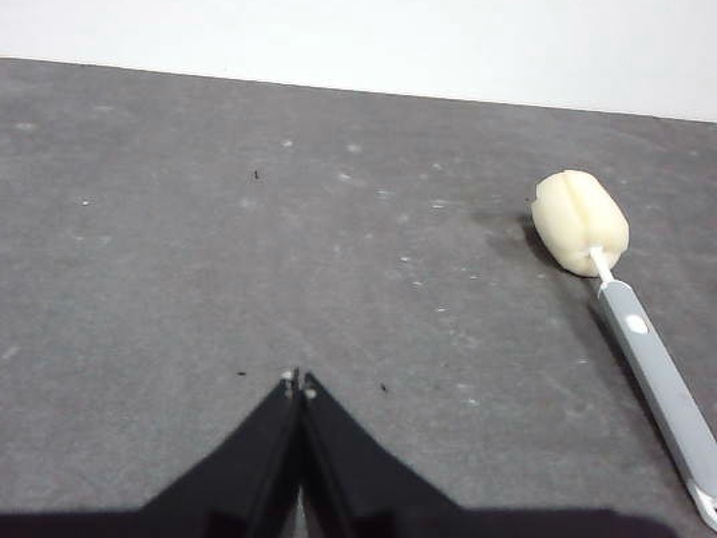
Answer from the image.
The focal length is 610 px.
Along the approach axis only, how far from the fingertips to the handle at (688, 436)? (Unit: m) No need to be exact. Reply in plain English.
Answer:
The handle at (688, 436) is 0.12 m ahead.
If we only count the gripper's forward direction, how far is the sponge at (578, 217) from the fingertips? (Unit: m) No need to be exact. Reply in plain English.
Answer:
0.28 m forward.
left/right + up/down from the tool axis to the handle at (688, 436)
(Unit: m) No need to be exact. Reply in plain English.
Answer:
The move is 0.18 m to the right and 0.10 m down.
Gripper needs to go left or right to reach the sponge at (578, 217)? Reply in plain English.
Answer:
It's right for the sponge at (578, 217).
